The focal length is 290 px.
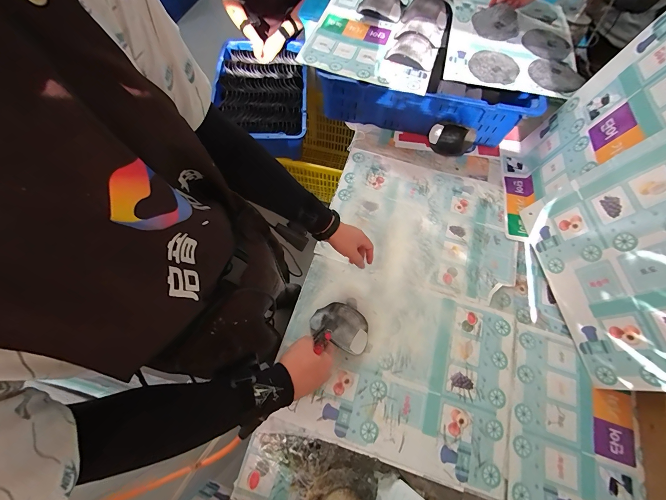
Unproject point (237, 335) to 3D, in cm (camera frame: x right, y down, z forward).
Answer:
(-16.0, 14.4, 47.8)

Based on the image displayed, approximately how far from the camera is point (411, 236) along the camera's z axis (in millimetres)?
809

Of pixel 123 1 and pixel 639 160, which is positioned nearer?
pixel 123 1

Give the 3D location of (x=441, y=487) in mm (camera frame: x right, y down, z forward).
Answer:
(222, 485, 585)

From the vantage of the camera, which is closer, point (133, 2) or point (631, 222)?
point (133, 2)

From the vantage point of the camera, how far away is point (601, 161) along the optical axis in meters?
0.676

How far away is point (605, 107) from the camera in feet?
2.314

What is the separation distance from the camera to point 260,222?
0.548 metres

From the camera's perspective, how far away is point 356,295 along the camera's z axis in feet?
2.415

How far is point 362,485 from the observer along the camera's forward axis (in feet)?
1.663

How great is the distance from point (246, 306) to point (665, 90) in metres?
0.928

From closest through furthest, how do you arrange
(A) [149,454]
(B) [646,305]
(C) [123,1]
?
(C) [123,1], (A) [149,454], (B) [646,305]

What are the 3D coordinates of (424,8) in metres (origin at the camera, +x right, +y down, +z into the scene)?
(0.296, -0.781, 0.926)

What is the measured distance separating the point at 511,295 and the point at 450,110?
56.3 centimetres

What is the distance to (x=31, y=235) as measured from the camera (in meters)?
0.186

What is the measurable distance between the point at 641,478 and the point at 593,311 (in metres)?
0.349

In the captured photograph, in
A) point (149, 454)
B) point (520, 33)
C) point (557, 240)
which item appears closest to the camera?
point (149, 454)

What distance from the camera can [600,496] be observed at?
591 millimetres

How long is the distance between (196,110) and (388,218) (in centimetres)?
58.5

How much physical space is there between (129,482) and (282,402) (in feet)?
0.872

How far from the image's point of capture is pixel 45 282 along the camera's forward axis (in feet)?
0.649

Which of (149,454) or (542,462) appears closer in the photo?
(149,454)

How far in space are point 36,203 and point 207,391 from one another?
325 mm
